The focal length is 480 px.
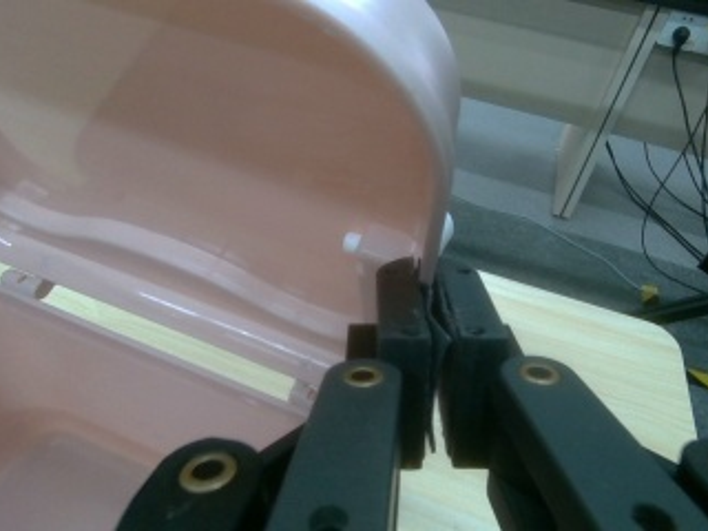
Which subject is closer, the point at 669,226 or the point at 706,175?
the point at 669,226

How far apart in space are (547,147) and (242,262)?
203.6 cm

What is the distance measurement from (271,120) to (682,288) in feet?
5.218

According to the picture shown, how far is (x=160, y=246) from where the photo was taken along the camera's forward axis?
201 millimetres

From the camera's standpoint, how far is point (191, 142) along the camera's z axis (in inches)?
6.86

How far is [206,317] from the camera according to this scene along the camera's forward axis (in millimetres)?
200

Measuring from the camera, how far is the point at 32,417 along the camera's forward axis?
29.4cm

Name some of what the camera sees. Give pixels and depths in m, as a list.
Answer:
- lid (184, 142): 0.175 m

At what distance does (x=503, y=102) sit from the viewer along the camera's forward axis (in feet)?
4.965

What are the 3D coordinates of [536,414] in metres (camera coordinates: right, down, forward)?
(0.023, 0.019, 0.060)

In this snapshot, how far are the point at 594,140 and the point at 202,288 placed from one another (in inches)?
59.99

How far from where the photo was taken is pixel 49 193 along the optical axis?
213 mm

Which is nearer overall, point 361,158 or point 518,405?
point 518,405

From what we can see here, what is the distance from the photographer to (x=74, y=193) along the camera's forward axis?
0.685 ft

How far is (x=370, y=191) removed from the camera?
5.85 inches

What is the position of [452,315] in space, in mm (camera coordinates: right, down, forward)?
(17, 9, 84)

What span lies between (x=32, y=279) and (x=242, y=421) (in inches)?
4.60
